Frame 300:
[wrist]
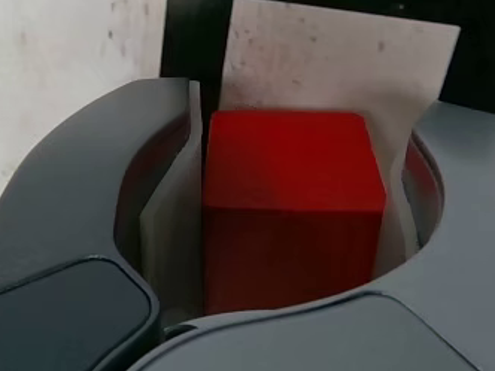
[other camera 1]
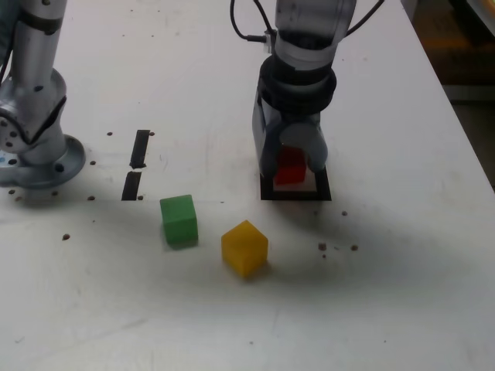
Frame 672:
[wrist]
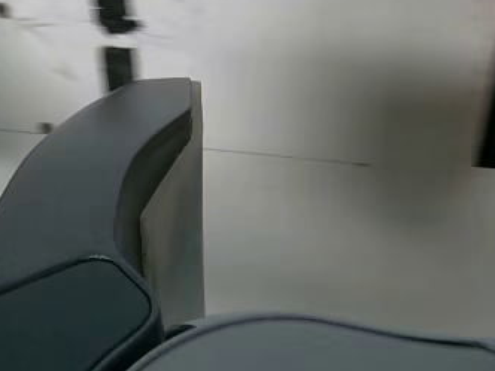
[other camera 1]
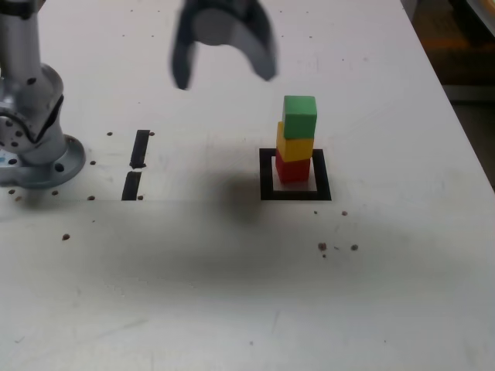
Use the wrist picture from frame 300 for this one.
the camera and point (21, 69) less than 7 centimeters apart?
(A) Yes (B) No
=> B
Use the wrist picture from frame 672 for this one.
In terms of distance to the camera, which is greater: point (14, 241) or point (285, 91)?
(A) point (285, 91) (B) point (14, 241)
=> A
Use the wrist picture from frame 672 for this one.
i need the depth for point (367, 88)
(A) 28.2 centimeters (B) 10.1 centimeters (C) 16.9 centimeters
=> A
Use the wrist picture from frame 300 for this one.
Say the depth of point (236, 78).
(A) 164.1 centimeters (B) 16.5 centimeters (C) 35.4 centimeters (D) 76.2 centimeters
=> B
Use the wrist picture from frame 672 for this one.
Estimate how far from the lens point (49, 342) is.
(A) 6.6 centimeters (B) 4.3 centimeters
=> A
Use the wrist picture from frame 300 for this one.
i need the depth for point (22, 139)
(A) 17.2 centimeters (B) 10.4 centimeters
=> A
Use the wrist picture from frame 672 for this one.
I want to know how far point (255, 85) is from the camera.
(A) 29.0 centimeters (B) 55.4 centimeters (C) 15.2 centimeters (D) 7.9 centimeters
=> A
